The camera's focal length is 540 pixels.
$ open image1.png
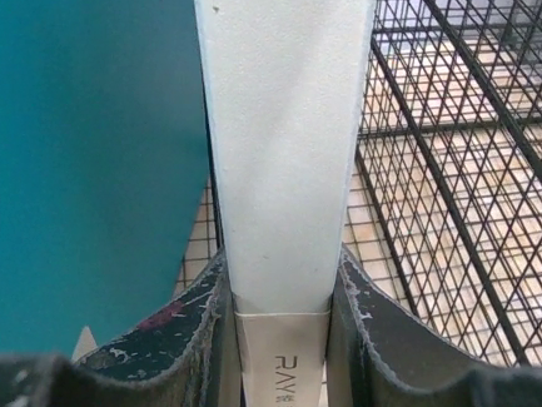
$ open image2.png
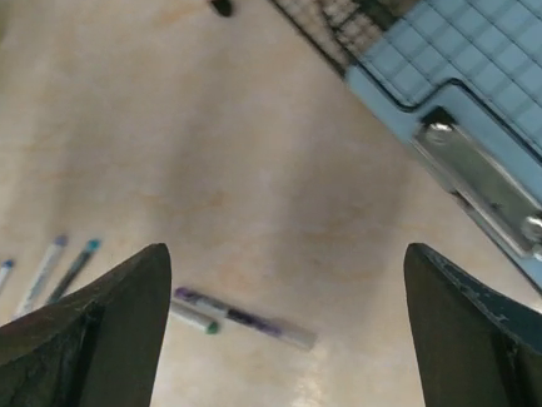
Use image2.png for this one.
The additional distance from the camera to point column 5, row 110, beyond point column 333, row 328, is 0.161 m.
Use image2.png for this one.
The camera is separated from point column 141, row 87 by 0.574 m.
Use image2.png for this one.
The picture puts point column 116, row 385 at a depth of 0.105 m.
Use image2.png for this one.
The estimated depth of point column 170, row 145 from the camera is 0.554 m.
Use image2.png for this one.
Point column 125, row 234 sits 0.563 m from the camera.
